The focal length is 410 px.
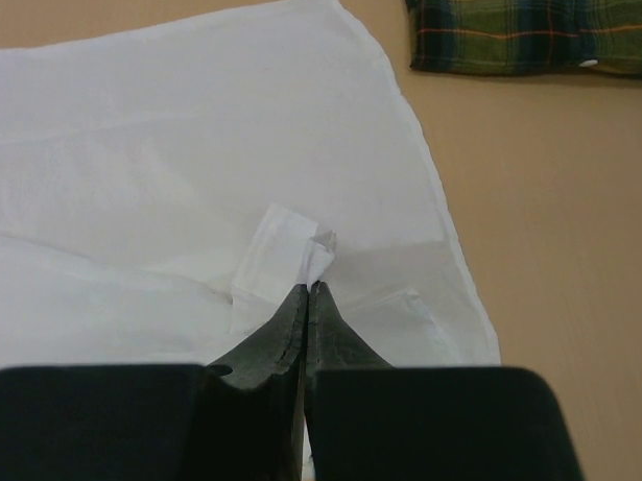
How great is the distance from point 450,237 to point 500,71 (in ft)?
0.498

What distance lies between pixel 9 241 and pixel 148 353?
4.67 inches

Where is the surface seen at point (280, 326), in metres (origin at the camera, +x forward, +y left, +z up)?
(0.102, 0.010, -0.021)

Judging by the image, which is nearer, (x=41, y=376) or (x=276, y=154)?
(x=41, y=376)

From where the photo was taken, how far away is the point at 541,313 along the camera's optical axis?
0.280 m

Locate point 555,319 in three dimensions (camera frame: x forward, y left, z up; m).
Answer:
(0.280, -0.162, -0.055)

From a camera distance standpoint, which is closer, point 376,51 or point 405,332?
point 405,332

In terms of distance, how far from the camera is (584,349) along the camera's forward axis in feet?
0.900

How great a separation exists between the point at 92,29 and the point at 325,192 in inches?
9.29

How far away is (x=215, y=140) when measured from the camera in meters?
0.304

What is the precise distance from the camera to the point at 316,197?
29.4 centimetres

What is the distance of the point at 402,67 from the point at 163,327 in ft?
0.892

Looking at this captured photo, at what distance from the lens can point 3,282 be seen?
9.96 inches

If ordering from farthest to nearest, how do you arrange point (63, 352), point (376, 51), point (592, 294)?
point (376, 51) > point (592, 294) > point (63, 352)

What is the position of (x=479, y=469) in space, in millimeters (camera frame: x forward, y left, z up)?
(29, -11, -16)

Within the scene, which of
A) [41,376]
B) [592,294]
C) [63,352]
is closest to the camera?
[41,376]

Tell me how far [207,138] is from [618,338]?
1.060 feet

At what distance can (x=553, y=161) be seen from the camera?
1.059 feet

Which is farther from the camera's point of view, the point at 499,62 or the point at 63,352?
the point at 499,62

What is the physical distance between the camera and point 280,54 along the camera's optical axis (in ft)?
1.099

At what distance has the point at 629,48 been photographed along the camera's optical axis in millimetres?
318

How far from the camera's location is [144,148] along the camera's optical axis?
297 mm

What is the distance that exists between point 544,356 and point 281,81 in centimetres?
27.7
